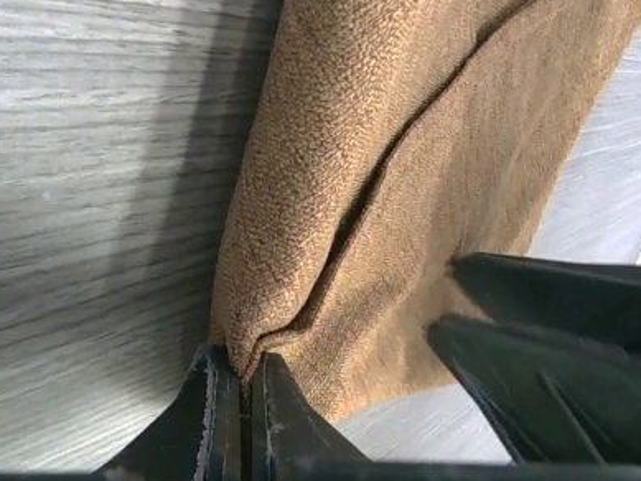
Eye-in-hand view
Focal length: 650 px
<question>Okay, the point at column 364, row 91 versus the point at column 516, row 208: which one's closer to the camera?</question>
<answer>the point at column 364, row 91</answer>
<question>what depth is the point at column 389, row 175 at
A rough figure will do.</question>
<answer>0.18 meters</answer>
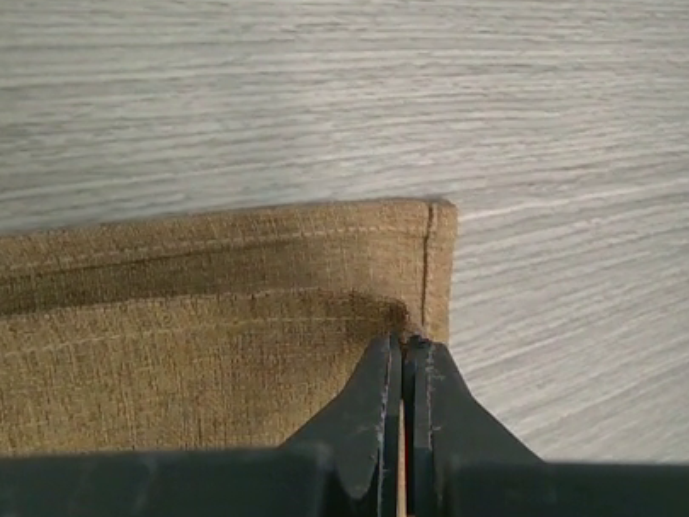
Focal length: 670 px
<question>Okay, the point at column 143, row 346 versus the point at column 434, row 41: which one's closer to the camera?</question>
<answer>the point at column 143, row 346</answer>
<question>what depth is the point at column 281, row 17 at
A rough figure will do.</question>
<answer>0.17 meters</answer>
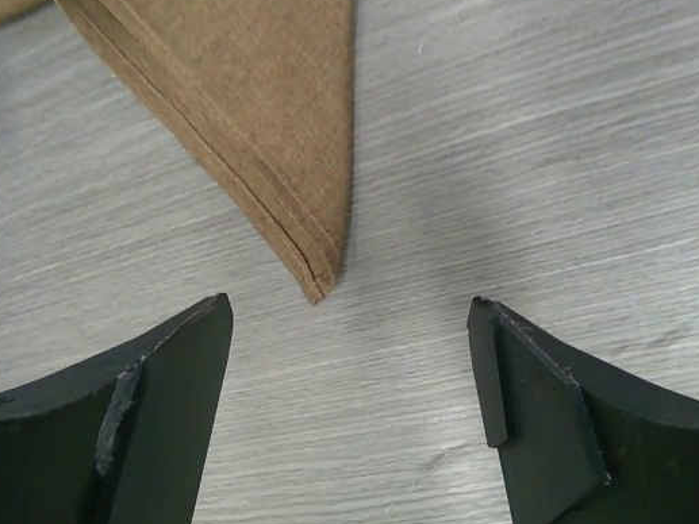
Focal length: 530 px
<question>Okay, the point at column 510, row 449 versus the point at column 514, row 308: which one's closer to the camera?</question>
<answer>the point at column 510, row 449</answer>
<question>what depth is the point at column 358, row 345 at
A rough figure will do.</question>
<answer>0.25 meters</answer>
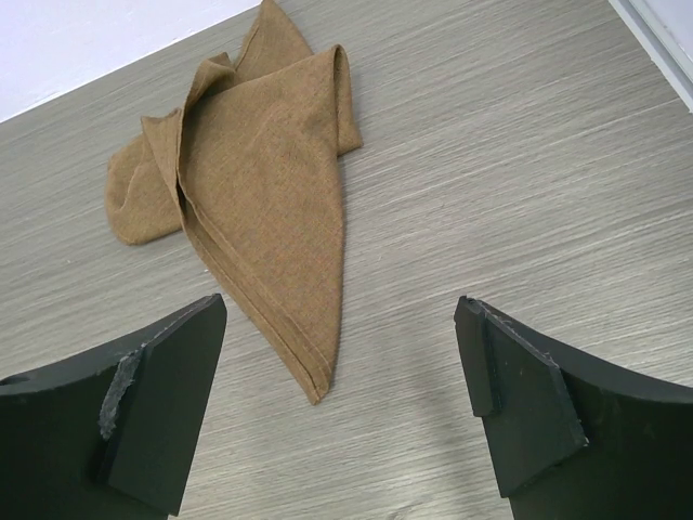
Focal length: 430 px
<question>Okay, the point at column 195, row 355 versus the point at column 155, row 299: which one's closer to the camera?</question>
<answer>the point at column 195, row 355</answer>
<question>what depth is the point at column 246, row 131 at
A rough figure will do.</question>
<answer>0.41 meters</answer>
